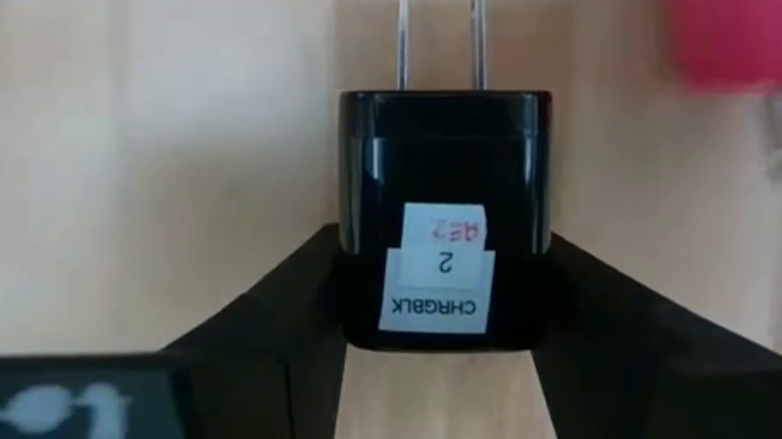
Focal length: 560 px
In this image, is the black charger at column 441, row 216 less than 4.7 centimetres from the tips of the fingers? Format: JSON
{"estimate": true}

